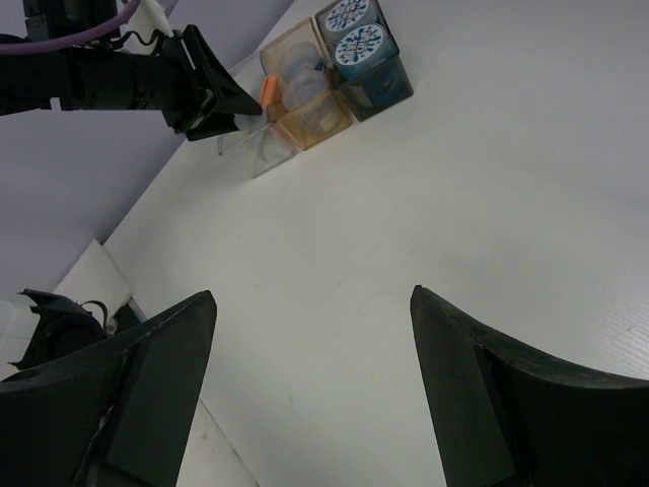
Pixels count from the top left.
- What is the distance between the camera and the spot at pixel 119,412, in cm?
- ~8.1 cm
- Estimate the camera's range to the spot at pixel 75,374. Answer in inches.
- ~2.9 in
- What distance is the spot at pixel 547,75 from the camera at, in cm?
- ~39.0 cm
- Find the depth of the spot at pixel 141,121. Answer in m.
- ~0.648 m
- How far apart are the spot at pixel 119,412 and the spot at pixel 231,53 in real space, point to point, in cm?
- ~72.6 cm
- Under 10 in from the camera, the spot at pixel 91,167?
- no
